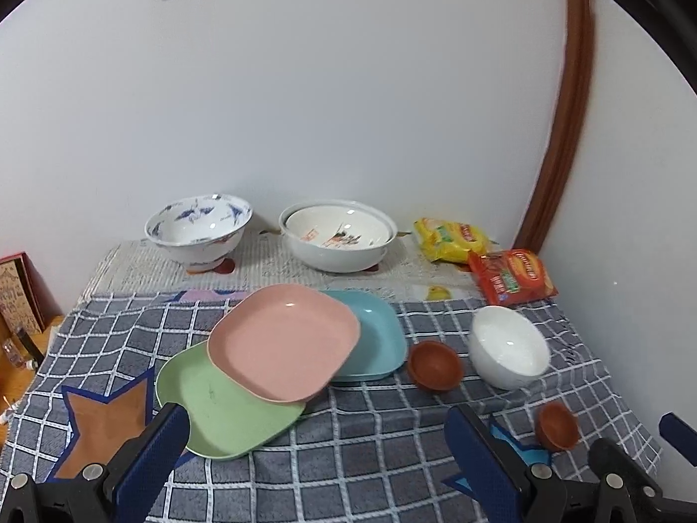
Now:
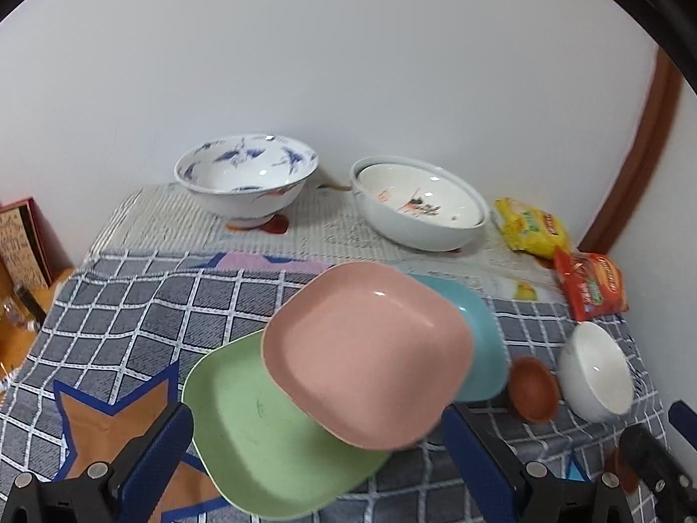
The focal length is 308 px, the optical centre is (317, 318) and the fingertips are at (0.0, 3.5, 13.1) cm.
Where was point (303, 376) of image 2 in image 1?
[239, 366]
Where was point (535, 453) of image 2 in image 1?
[442, 415]
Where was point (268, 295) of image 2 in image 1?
[217, 317]
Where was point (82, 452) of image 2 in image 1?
[84, 433]
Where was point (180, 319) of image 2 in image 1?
[154, 338]
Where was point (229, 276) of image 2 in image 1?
[189, 306]
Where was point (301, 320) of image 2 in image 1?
[236, 329]
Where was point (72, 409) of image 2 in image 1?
[77, 403]
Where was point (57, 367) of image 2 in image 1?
[63, 378]
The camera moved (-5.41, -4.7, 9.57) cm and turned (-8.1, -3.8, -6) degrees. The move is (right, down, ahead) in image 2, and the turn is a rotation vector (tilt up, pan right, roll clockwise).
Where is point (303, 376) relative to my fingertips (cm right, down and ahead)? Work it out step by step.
Match in image 1: (239, 366)
Lens distortion: small
With the camera's turn undone = (239, 366) rotated by (8.1, 3.8, 6) degrees = (259, 315)
Disparity in y = 315 - 376 = -61 px
Pixels from centre = 315 - 318 = -3 px
Depth = (focal length * move down - pixels from centre * move ahead) / disparity = (308 * (-4.7) - (-3) * 9.57) / (-61) = (-1447.6 - (-28.71)) / (-61) = -1418.89 / (-61) = 23.3 cm
Right of the camera = (x - centre x) * depth / focal length = (303 - 317) * 23.3 / 308 = -1.1 cm
Down from the camera = (y - centre y) * depth / focal length = (376 - 318) * 23.3 / 308 = 4.4 cm
From the fingertips = (right, down, depth) - fingertips = (-1.1, 4.4, 23.3) - (0.0, 3.5, 13.1) = (-1.1, 0.9, 10.2) cm
Between the fingers? no
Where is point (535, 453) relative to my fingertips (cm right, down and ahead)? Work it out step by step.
Match in image 1: (442, 415)
Lens distortion: too large to triangulate
Depth by eye ~ 21.5 cm
Right of the camera ~ 20.5 cm
Down from the camera ~ 12.7 cm
From the fingertips = (right, down, depth) - fingertips = (20.5, 12.7, 21.5) - (0.0, 3.5, 13.1) = (20.5, 9.2, 8.4) cm
Between the fingers? no
